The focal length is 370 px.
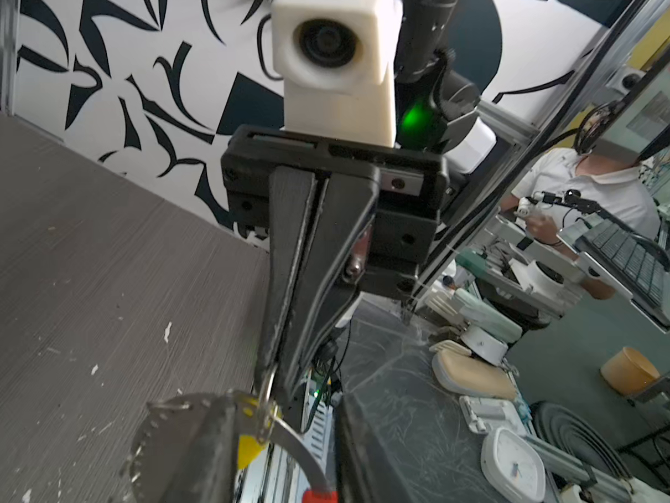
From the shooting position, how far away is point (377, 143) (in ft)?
0.551

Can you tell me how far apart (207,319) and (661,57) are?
0.715 meters

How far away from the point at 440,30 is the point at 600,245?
570 millimetres

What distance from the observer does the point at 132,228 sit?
65.7 centimetres

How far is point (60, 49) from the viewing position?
0.660m

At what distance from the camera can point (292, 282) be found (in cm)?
13.5

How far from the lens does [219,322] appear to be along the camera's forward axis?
627 millimetres

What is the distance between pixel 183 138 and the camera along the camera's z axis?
29.77 inches

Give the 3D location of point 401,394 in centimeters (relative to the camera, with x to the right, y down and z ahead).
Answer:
(11.4, 23.7, 73.1)

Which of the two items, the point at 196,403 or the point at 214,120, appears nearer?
the point at 196,403

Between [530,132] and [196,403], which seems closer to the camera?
[196,403]

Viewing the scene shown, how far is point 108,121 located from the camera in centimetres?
74.0

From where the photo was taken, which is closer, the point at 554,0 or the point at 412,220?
the point at 412,220

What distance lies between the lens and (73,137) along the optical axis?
2.501ft

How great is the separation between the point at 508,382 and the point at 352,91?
864 mm

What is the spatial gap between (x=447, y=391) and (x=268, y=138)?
74.3 centimetres

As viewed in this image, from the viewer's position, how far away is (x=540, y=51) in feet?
2.141

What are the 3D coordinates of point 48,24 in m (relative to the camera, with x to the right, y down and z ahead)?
(-0.584, -0.430, 0.637)

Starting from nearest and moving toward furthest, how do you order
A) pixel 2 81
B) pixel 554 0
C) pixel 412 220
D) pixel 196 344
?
pixel 412 220 < pixel 196 344 < pixel 554 0 < pixel 2 81

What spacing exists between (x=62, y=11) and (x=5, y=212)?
0.399 m

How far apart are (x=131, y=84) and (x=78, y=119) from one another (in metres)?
0.166

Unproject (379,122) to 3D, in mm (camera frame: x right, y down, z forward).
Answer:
(18, -51, 154)

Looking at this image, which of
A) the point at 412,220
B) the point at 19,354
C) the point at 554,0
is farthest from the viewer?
the point at 554,0
